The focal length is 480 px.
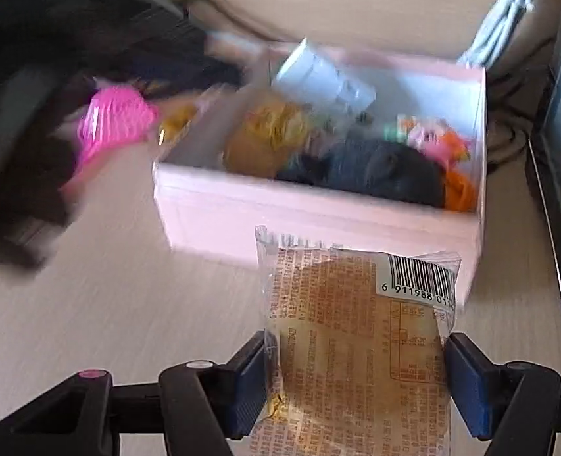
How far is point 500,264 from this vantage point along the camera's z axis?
0.302 metres

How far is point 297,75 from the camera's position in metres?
0.395

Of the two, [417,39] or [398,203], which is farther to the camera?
[417,39]

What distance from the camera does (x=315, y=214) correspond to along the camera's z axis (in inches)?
10.26

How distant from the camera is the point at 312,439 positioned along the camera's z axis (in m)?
0.119

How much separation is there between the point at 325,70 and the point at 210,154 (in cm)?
12.6

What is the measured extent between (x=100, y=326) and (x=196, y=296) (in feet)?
0.208

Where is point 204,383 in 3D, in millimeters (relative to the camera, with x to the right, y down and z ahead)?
(-17, 32, 102)

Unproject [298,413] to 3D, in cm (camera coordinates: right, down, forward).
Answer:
(0.4, 4.7, 12.1)

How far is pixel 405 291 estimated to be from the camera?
0.132m

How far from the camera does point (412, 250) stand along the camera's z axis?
0.828 ft

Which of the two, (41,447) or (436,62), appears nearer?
(41,447)

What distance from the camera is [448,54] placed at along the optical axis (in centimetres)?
41.4

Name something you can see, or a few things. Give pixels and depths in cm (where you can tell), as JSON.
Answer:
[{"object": "white bottle", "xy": [325, 82], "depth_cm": 39.5}, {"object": "colourful toy", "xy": [437, 131], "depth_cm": 33.8}, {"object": "pink box", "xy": [299, 217], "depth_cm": 26.5}, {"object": "clear-wrapped round golden cake", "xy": [358, 362]}, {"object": "orange packet", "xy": [273, 138], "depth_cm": 35.7}]

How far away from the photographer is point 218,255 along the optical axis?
310 millimetres

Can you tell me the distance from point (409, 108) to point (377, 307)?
1.005ft

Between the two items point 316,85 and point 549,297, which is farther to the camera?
point 316,85

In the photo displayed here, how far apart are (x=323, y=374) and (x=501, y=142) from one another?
0.350 m
